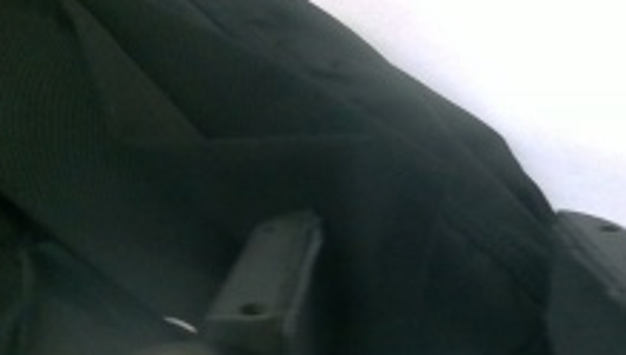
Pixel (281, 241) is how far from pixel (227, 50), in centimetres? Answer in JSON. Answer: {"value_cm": 7.2}
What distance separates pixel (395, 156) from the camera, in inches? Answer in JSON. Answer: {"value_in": 4.7}
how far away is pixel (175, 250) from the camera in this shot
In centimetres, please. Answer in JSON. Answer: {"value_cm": 13.4}
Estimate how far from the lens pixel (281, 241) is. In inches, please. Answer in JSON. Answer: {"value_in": 3.7}
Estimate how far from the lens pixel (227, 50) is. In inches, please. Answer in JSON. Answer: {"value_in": 6.0}
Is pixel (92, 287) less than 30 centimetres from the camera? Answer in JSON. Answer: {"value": true}
